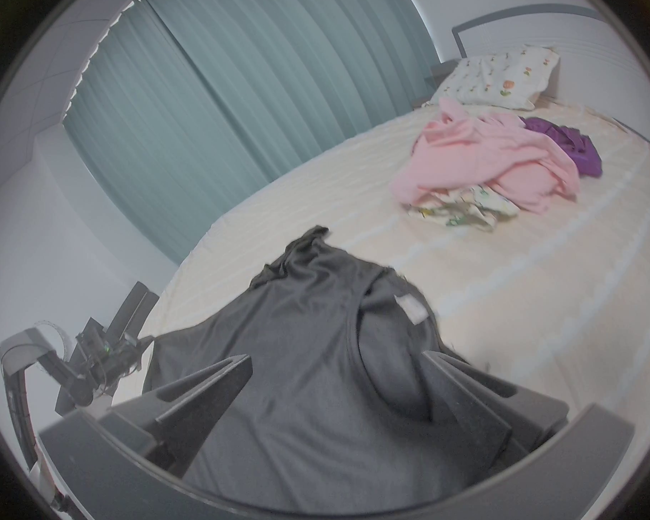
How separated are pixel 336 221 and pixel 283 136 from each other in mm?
1262

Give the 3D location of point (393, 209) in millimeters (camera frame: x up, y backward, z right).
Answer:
(81, -281, 110)

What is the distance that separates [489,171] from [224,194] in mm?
1805

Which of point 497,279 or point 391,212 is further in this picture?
point 391,212

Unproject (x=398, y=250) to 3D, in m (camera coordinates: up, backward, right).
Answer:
(0.012, -0.220, 0.090)

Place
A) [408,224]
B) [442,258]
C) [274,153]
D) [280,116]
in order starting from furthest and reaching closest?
[274,153] → [280,116] → [408,224] → [442,258]

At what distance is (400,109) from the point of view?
3.642 feet

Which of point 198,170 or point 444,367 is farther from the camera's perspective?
point 198,170

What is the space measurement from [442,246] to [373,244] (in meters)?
0.09

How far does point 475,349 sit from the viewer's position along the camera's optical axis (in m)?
0.11

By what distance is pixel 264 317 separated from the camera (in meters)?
0.25

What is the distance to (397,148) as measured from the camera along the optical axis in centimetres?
48.3

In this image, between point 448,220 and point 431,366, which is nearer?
point 431,366

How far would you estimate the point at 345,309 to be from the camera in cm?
19.0

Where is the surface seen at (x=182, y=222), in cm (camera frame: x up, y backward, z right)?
(40.8, -167.7, -151.9)

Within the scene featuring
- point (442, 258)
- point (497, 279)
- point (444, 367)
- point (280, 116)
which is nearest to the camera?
point (444, 367)

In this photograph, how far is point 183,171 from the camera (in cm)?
133.6

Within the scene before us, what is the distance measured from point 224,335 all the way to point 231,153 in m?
1.52

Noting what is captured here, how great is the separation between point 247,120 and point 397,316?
5.173ft

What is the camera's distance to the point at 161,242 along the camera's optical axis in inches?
71.63

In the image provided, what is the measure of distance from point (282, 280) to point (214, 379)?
0.22 meters

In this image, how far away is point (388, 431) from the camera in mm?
96

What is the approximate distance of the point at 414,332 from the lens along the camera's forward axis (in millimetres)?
134
